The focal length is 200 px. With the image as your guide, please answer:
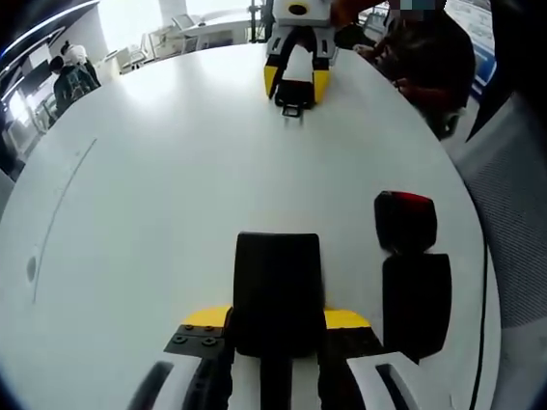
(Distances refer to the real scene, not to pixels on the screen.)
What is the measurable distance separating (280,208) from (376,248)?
0.277 ft

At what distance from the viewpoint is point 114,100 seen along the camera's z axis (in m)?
0.325

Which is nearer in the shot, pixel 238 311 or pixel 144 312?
pixel 238 311

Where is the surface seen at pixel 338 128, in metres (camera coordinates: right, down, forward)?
(0.076, -0.091, 0.222)

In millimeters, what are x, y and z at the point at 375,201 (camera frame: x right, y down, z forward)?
(85, -4, 156)

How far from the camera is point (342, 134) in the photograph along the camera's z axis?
0.709 ft

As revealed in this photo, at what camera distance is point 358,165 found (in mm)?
191

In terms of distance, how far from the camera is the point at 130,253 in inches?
5.57

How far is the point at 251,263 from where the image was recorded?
108 millimetres

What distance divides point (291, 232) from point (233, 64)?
0.392 m

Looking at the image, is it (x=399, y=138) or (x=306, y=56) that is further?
(x=306, y=56)

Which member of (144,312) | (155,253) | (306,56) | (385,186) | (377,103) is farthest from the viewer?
(306,56)

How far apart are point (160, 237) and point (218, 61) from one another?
0.429m

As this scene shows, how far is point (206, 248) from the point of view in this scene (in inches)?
5.75

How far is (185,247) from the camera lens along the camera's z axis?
0.146 metres

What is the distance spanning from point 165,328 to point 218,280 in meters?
0.057

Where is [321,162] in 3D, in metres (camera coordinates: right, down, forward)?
(0.047, -0.041, 0.191)

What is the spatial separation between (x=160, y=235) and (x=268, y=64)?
10.09 inches

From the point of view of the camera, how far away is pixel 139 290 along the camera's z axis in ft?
0.411

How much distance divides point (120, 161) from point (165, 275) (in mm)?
172

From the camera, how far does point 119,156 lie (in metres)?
0.208

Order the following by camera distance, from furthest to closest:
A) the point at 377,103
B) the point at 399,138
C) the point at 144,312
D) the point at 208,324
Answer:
1. the point at 377,103
2. the point at 399,138
3. the point at 144,312
4. the point at 208,324

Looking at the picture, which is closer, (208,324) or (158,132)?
(208,324)
